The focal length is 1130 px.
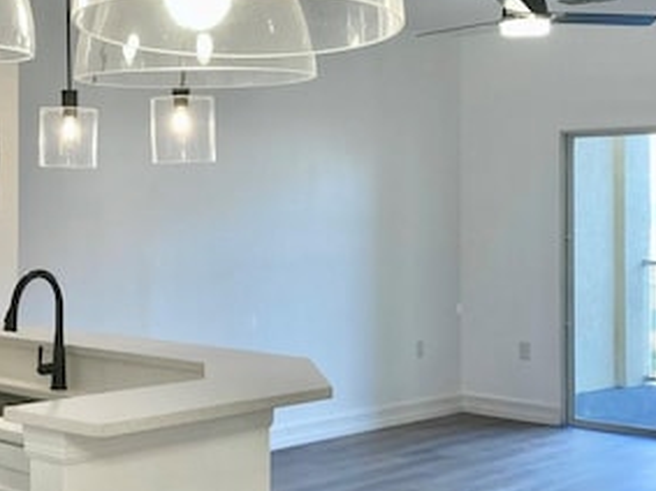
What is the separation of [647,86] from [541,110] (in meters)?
0.81

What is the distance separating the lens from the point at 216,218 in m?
6.90

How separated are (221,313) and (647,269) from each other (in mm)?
3101

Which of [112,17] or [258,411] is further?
[258,411]

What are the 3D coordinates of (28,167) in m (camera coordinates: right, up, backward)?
(-1.57, 0.41, -5.78)

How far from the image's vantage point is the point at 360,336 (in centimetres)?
793

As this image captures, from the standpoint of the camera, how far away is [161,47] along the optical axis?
1201 mm

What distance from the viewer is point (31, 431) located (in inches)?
110

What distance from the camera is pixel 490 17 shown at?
24.9 feet

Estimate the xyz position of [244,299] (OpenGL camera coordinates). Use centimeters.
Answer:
(-53, -34, -710)

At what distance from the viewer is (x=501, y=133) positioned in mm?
8569

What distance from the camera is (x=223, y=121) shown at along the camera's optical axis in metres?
6.95

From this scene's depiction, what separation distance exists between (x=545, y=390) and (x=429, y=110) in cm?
221

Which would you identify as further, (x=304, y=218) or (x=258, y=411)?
(x=304, y=218)

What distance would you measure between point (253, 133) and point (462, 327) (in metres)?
2.62

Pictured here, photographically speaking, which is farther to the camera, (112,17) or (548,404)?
(548,404)

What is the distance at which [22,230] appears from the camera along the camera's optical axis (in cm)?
578

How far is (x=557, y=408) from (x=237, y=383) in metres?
5.51

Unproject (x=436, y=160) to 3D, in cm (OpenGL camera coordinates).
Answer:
(81, 64, -858)

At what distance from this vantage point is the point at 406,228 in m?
8.31

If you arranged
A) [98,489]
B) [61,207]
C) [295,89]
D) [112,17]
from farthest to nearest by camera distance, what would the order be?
[295,89] > [61,207] > [98,489] > [112,17]

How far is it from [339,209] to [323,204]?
0.17 meters

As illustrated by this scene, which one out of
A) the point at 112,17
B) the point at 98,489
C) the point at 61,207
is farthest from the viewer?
the point at 61,207
